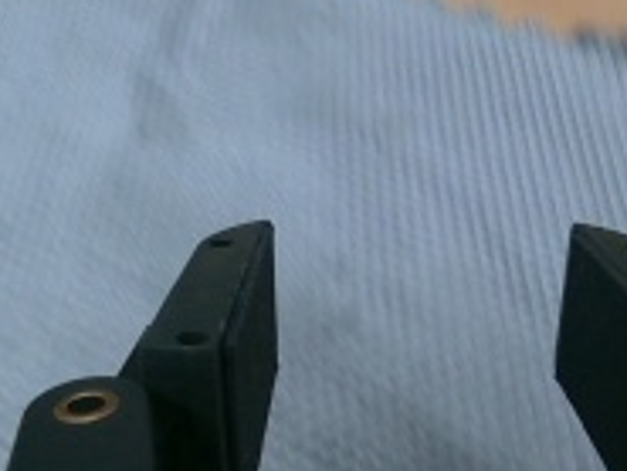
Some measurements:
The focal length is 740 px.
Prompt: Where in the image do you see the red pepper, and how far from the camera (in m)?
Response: I don't see a red pepper.

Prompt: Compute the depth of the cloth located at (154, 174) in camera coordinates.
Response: Somewhere near 0.168 m.

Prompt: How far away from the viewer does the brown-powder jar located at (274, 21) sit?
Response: This photo doesn't show any brown-powder jar.

